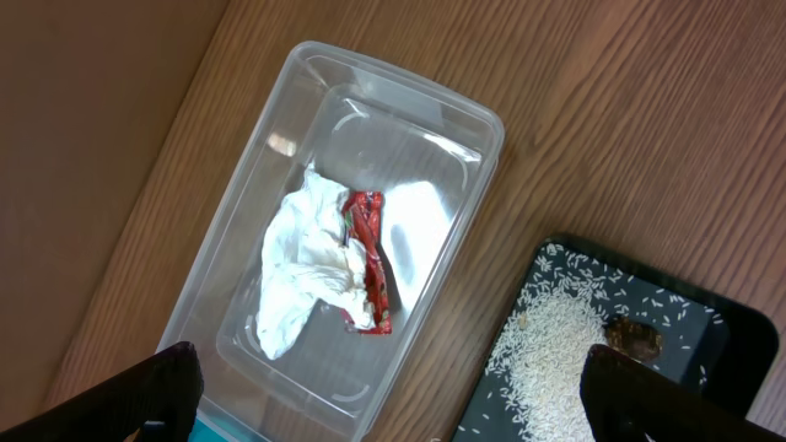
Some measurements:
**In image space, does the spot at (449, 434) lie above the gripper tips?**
No.

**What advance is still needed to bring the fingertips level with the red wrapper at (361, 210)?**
Something like 11.2 in.

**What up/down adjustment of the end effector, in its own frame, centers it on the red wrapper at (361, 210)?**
Move the gripper 3.2 in down.

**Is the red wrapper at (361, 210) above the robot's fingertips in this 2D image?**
Yes.

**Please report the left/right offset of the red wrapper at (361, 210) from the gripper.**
From here, 1.1 in left.

